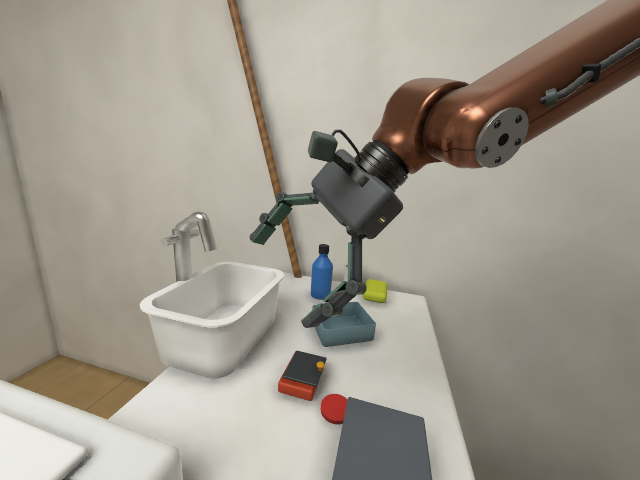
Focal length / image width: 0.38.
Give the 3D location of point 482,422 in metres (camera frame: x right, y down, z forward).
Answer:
(0.652, 0.732, 1.046)

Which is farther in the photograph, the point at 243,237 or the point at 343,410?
the point at 243,237

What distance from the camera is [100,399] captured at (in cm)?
139.9

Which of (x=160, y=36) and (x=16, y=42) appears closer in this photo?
(x=160, y=36)

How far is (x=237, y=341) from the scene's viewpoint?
0.53 metres

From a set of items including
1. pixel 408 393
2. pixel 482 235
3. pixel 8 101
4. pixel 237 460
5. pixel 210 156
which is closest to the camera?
pixel 237 460

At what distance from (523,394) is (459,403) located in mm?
228

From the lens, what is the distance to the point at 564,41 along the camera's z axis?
0.21 m

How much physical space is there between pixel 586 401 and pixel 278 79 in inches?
62.57

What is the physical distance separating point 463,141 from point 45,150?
1887mm

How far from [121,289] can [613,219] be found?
2070mm

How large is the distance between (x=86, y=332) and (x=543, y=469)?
2368 millimetres

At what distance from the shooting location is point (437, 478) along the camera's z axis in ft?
1.23

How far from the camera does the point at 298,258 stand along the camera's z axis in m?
1.09

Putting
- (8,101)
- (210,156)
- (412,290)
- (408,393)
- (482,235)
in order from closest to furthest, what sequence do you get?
(408,393) < (482,235) < (412,290) < (210,156) < (8,101)

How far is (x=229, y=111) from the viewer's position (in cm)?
101.5

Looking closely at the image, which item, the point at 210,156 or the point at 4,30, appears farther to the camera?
the point at 4,30

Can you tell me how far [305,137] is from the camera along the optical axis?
37.92 inches

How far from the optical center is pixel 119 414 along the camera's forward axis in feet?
1.43

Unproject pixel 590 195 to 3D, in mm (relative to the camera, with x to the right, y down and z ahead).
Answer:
(815, -134, 786)

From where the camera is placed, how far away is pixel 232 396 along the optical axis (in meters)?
0.48

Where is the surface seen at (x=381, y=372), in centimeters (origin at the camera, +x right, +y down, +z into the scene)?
(13.4, 28.9, 56.9)

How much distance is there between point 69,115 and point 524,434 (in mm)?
2385
